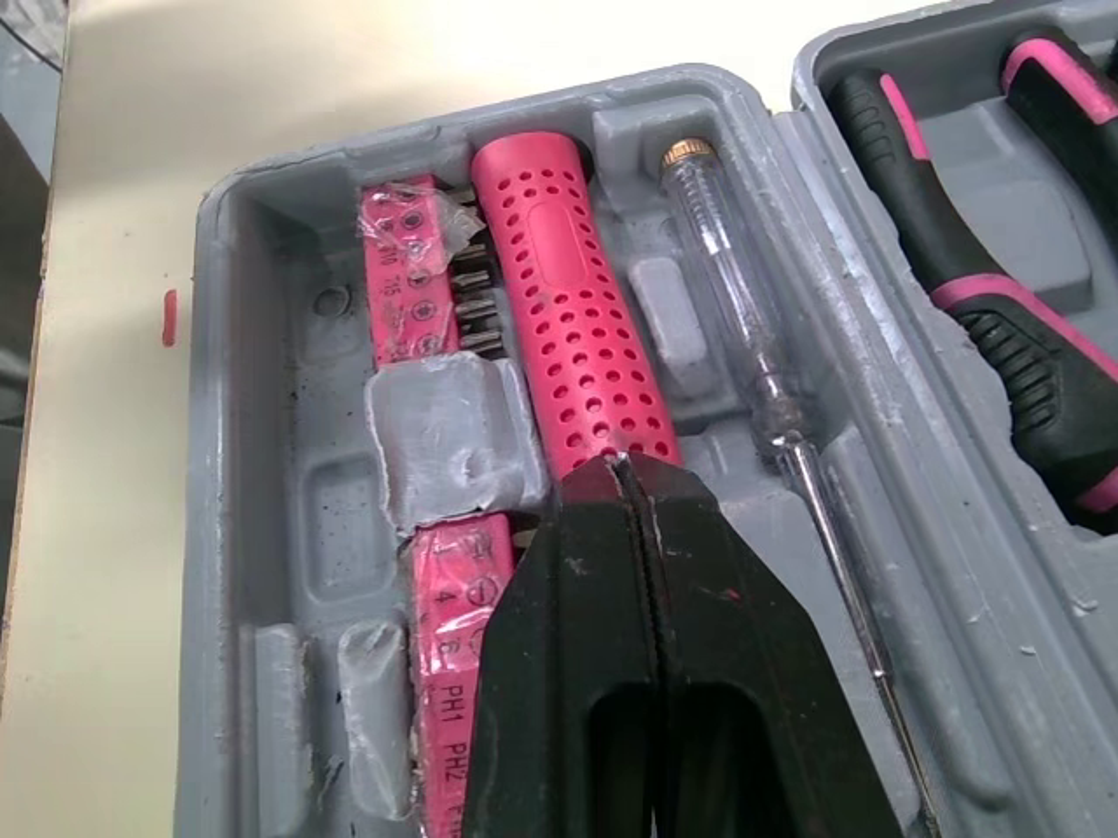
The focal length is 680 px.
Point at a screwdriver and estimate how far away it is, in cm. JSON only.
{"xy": [692, 178], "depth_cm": 13.2}
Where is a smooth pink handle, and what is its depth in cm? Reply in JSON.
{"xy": [596, 393], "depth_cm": 11.4}
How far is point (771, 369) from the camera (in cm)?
11.4
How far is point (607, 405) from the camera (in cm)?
11.4
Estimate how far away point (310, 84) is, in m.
0.18
